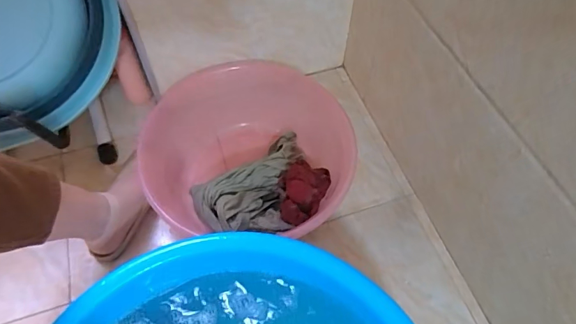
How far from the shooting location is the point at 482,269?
60.9cm

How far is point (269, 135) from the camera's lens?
0.803m

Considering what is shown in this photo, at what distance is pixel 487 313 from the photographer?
24.80 inches

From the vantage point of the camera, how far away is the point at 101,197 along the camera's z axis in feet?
2.016

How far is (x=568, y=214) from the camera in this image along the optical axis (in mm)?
429

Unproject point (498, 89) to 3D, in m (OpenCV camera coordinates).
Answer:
(0.246, -0.084, 0.475)

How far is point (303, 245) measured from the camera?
52.3 centimetres

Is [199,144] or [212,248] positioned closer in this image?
[212,248]

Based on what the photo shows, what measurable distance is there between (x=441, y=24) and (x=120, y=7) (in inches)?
18.71

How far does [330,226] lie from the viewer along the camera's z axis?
712 mm

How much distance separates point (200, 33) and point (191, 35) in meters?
0.016

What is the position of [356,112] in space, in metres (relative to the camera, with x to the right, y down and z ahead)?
(0.141, -0.102, 0.833)

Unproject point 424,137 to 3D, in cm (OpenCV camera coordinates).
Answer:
(22.8, -4.0, 68.0)

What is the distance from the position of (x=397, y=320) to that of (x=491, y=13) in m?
0.372

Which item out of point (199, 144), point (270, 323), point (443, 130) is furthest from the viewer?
point (199, 144)

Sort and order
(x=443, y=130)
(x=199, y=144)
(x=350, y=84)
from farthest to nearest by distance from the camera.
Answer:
(x=350, y=84), (x=199, y=144), (x=443, y=130)

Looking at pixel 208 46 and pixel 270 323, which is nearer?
pixel 270 323

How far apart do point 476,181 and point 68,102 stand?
0.619 meters

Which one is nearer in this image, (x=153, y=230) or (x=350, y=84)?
(x=153, y=230)

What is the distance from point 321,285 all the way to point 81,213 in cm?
35.1

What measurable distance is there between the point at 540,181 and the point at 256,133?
498mm

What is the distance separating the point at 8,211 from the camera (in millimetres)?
427

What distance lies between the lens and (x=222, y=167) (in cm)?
78.7
